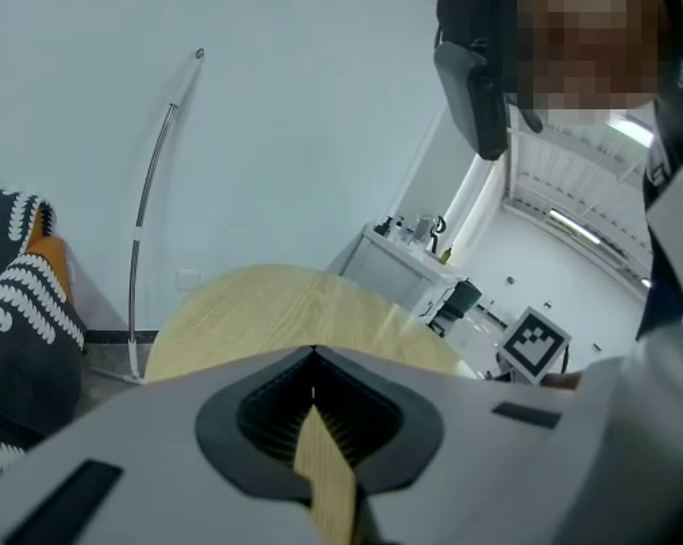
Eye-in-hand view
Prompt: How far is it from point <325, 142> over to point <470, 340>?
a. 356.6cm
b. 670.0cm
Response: a.

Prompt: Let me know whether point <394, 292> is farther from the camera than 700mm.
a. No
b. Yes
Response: b.

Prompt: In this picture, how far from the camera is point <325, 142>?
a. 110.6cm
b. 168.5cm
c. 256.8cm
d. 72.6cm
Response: d.

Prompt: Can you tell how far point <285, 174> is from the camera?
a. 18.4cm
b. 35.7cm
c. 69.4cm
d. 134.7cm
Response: c.

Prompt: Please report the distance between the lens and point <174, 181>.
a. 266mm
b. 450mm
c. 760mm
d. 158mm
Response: b.

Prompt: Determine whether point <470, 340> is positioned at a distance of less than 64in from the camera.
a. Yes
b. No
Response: b.

